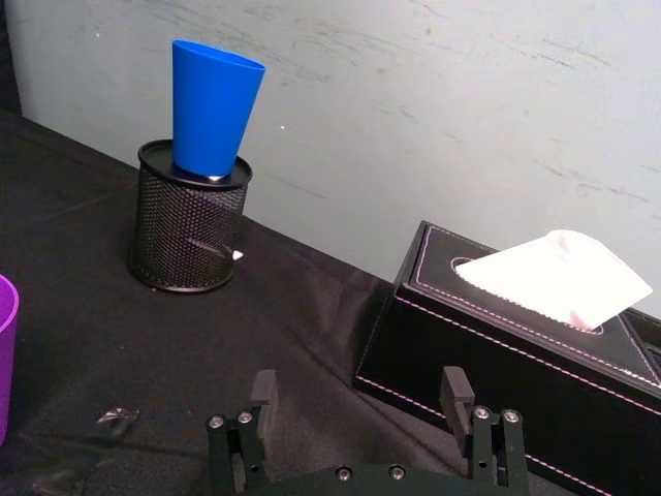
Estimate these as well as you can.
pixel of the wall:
(300, 114)
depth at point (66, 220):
14.1 inches
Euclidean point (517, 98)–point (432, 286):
16.7 inches
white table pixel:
no white table in view
